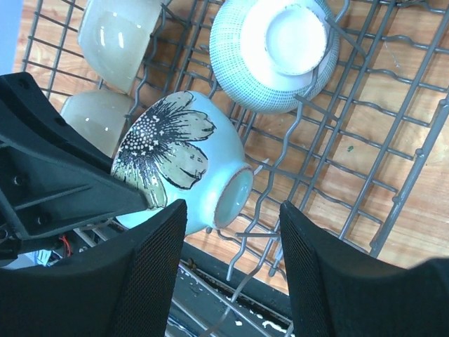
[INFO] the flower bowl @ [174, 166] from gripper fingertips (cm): 5.9
